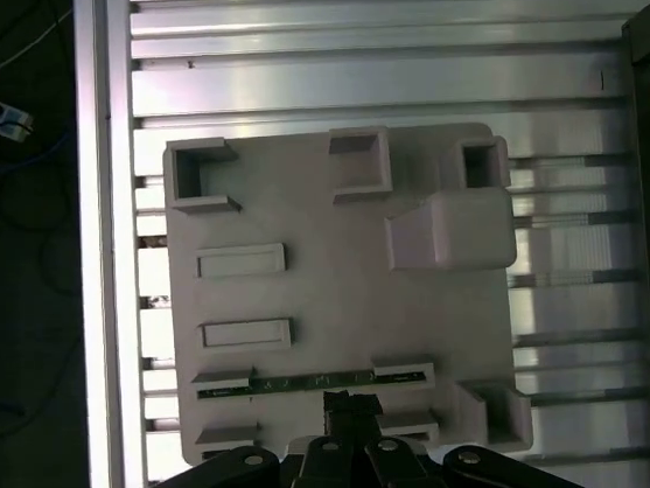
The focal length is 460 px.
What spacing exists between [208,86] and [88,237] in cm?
12.8

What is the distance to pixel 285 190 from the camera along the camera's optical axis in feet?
0.98

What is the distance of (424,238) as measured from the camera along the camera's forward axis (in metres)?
0.18

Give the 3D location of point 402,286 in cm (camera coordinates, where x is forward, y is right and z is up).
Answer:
(30.0, 5.0, -2.7)

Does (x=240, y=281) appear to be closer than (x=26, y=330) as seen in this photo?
Yes

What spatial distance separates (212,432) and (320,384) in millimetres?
73

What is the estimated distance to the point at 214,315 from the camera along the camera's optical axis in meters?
0.29

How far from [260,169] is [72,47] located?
1.10m

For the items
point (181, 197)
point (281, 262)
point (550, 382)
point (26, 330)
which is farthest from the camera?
point (26, 330)

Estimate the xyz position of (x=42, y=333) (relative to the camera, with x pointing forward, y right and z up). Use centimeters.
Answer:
(110.1, -68.0, -21.5)

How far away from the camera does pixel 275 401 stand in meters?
0.29

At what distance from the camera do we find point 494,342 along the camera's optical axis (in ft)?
0.99

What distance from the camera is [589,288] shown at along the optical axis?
31.1cm

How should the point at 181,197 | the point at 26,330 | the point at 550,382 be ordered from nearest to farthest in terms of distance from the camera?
1. the point at 181,197
2. the point at 550,382
3. the point at 26,330

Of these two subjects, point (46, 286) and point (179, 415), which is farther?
point (46, 286)

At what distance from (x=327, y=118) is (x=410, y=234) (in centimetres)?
12.5

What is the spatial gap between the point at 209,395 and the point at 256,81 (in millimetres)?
203

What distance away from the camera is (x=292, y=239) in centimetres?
29.8

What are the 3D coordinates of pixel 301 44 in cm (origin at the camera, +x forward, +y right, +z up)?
(31.0, -1.6, 13.5)

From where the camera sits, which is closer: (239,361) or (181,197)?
(181,197)

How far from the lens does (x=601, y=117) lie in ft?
1.03

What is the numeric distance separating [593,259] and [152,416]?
1.021 feet

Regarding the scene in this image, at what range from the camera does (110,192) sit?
1.006 feet
